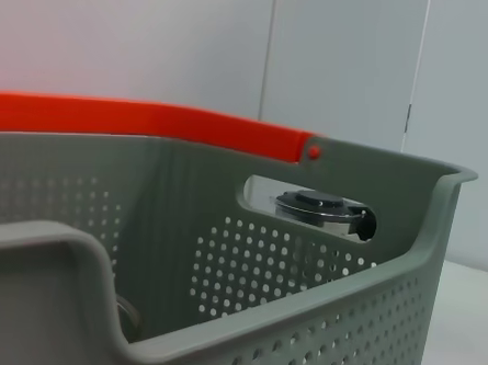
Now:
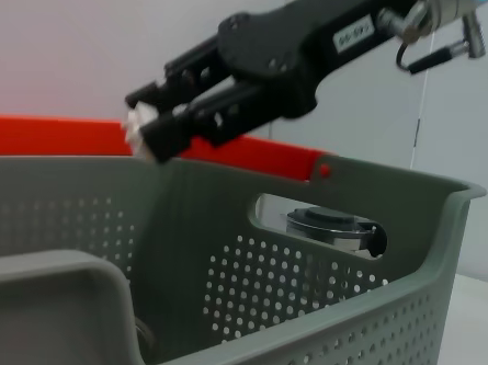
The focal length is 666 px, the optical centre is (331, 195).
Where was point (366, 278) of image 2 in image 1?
[355, 262]
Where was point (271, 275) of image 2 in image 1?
[259, 257]
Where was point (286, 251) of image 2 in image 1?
[275, 233]
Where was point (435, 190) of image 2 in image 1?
[426, 173]
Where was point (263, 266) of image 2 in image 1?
[251, 248]
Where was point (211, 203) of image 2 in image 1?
[199, 184]
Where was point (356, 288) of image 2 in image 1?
[345, 271]
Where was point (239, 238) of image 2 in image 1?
[227, 220]
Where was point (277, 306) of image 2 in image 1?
[265, 288]
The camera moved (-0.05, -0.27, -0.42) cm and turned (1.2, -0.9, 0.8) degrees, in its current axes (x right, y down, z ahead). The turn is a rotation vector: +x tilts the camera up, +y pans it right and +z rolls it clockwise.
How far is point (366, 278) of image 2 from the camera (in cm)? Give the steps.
Match in image 1: (355, 262)
Lens distortion: small
Corrected for the turn = (355, 262) rotated by (-1.2, 0.9, -0.8) degrees = (367, 276)
Disparity in y = 276 − 278 = -2 px, too small to triangulate
Depth by eye ≈ 43.7 cm
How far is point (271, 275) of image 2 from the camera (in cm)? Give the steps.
Match in image 1: (259, 257)
Lens distortion: small
Corrected for the turn = (259, 257) rotated by (-1.2, 0.9, -0.8) degrees = (270, 272)
Disparity in y = 272 − 275 = -3 px, too small to triangulate
Depth by eye ≈ 47.6 cm
